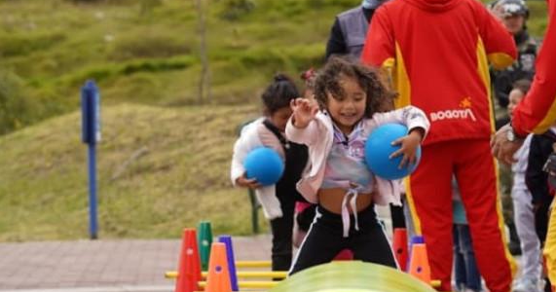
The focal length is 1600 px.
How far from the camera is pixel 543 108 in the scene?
651 cm

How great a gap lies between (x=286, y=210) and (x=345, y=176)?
198cm

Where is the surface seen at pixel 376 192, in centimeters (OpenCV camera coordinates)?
(50, 23, 813)

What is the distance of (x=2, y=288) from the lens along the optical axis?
12.1 m

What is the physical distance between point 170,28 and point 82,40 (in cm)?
373

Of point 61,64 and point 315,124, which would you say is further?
point 61,64

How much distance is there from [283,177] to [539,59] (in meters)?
3.58

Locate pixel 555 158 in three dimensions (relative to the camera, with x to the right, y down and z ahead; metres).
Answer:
(1.14, 0.05, 6.59)

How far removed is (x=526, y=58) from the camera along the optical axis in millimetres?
12117

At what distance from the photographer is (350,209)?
26.2ft

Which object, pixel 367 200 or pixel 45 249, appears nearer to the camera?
pixel 367 200

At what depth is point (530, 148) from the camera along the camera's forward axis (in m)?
10.2

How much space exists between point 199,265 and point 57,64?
2011 inches

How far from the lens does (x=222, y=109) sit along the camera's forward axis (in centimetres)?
2742

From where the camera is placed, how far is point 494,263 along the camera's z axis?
9267 millimetres

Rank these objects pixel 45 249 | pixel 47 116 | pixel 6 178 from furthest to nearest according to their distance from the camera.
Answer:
1. pixel 47 116
2. pixel 6 178
3. pixel 45 249

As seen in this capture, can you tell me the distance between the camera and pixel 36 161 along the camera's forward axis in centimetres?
2714

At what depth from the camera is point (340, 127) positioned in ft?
26.4

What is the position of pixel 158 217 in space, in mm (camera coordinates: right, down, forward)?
(-1602, 957, 21352)

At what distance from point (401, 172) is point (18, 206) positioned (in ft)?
56.0

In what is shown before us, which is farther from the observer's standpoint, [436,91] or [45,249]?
[45,249]

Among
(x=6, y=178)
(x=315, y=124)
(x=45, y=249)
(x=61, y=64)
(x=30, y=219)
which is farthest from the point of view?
(x=61, y=64)

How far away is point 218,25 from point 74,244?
1778 inches
